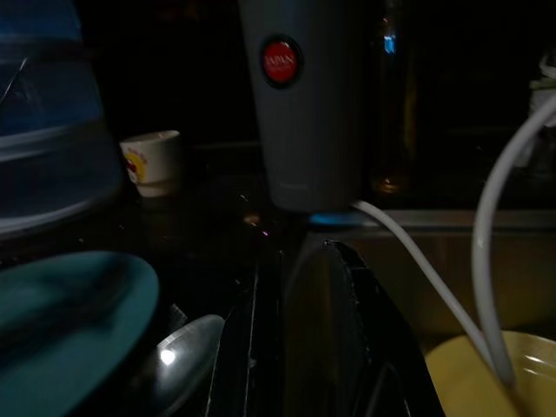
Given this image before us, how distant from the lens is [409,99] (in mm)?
367

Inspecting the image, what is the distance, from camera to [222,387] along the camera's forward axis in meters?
0.060

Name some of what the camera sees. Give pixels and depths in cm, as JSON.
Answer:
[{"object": "grey canister", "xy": [300, 95], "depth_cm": 33.1}]

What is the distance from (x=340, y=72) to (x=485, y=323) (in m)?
0.238

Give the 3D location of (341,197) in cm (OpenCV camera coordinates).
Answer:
(6.8, -0.2, 37.6)

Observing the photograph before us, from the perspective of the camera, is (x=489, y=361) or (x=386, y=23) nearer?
(x=489, y=361)

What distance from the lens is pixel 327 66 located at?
322 mm

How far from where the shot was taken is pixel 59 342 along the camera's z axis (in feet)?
0.751

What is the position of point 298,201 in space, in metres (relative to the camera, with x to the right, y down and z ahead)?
(0.021, 0.001, 0.377)

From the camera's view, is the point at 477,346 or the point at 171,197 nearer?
the point at 477,346

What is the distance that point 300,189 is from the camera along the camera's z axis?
0.371 m

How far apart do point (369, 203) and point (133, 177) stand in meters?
0.321

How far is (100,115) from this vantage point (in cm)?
48.9

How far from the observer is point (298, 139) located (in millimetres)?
351

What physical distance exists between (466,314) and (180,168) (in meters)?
0.391

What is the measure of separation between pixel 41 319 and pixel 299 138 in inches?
10.44

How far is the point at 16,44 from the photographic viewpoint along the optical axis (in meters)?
0.378

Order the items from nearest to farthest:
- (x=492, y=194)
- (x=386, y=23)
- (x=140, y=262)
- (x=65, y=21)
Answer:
(x=492, y=194) < (x=140, y=262) < (x=386, y=23) < (x=65, y=21)
